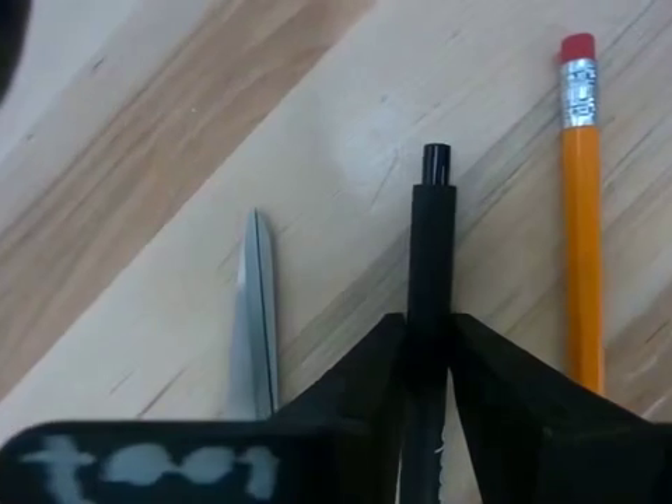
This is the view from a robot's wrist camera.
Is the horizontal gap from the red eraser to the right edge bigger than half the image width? No
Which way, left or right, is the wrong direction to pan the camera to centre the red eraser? Left
